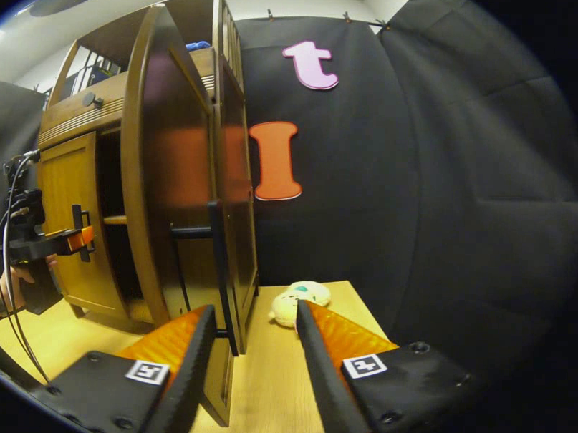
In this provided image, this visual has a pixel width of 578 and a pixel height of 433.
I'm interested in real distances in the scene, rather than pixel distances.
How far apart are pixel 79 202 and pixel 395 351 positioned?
0.46 m

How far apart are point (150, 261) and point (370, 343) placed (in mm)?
133

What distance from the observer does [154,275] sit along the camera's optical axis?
12.1cm

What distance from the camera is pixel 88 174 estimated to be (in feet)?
0.88

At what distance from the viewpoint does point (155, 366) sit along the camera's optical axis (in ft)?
0.20

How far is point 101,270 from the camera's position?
0.30 meters

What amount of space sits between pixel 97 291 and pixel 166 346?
1.307 feet

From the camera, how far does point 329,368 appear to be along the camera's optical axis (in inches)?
2.83

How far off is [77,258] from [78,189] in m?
0.16

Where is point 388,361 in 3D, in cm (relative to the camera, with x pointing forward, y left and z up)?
(6.7, -4.2, -6.4)

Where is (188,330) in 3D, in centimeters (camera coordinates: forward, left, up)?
(10.2, 5.1, -7.1)

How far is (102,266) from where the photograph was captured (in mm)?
302

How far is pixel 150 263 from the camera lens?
0.391 feet

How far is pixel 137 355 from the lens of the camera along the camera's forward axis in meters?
0.07

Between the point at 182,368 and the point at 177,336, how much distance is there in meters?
0.03

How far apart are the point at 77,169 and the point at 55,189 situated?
0.280 ft

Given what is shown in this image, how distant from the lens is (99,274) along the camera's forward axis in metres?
0.30

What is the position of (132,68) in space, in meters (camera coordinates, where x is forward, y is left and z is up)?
(0.092, 0.095, 0.110)
